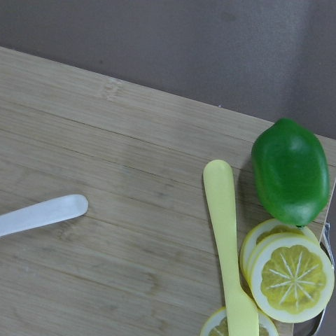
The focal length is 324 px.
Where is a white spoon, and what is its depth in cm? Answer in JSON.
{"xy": [32, 217], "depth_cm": 23.4}
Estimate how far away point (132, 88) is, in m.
0.26
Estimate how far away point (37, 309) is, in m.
0.24
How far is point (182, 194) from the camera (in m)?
0.25
